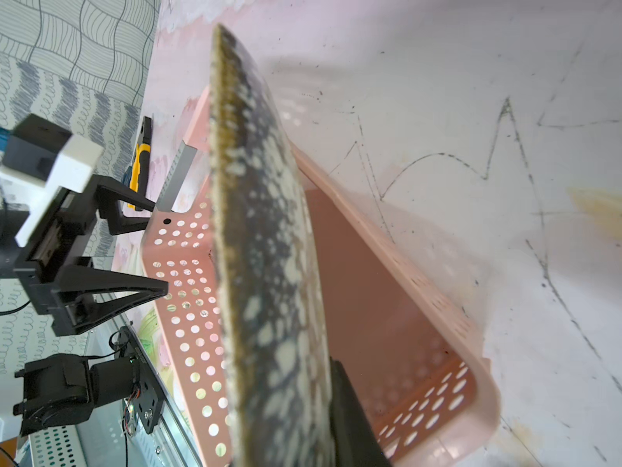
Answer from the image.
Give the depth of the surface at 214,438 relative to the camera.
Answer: approximately 21.2 centimetres
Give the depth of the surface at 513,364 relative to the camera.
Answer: approximately 16.1 centimetres
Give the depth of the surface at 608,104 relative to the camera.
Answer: approximately 14.3 centimetres
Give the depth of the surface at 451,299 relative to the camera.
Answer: approximately 18.2 centimetres
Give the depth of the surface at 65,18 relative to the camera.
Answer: approximately 47.2 centimetres
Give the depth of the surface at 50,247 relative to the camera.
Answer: approximately 20.7 centimetres
